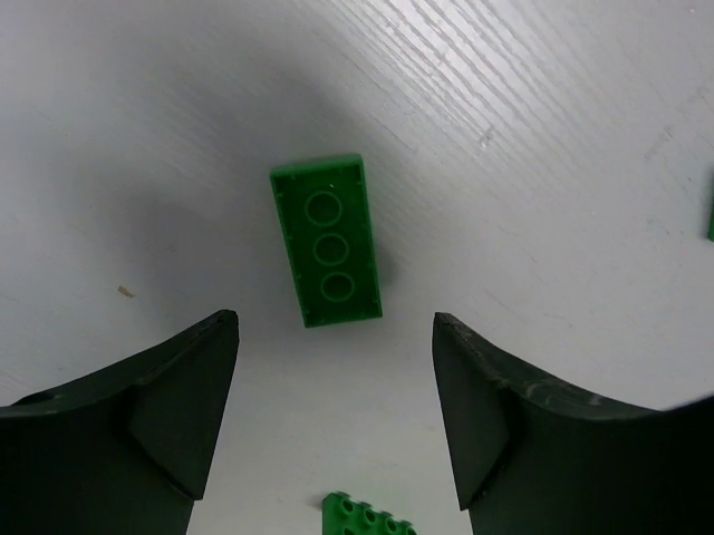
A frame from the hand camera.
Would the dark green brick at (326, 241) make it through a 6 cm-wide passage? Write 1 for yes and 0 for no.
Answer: 1
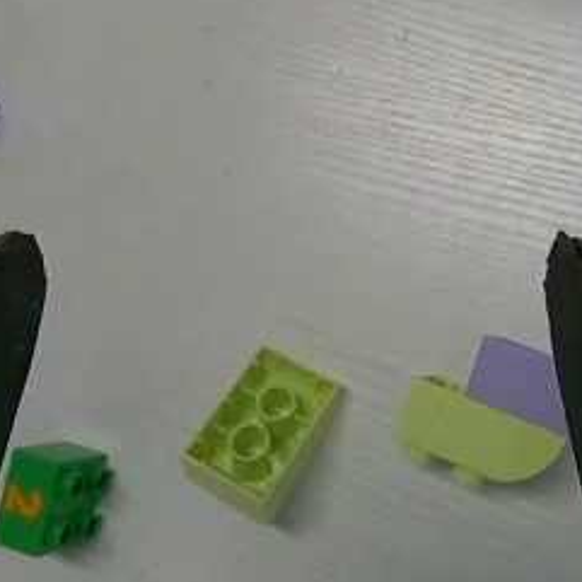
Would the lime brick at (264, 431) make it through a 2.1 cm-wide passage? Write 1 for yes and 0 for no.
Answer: 0
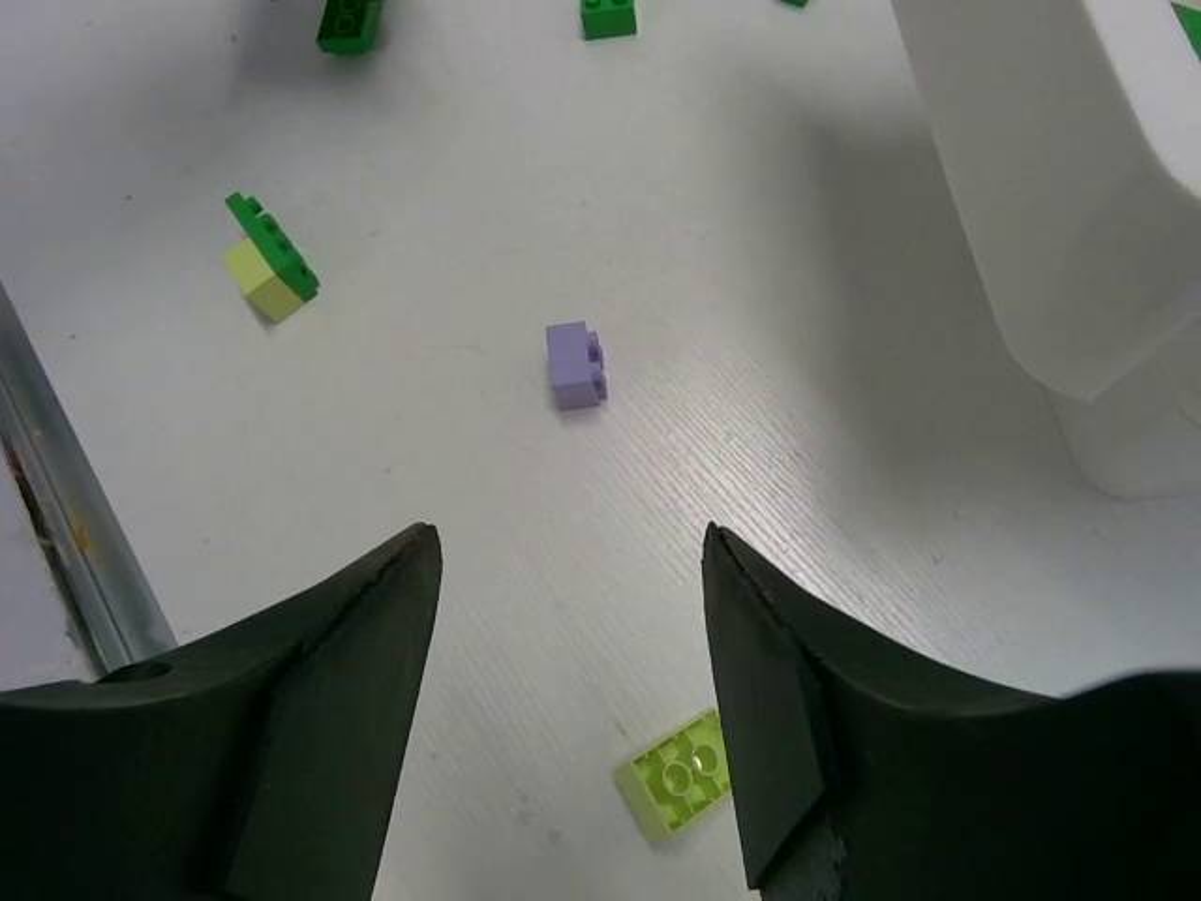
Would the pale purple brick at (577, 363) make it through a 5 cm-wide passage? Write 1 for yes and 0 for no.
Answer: 1
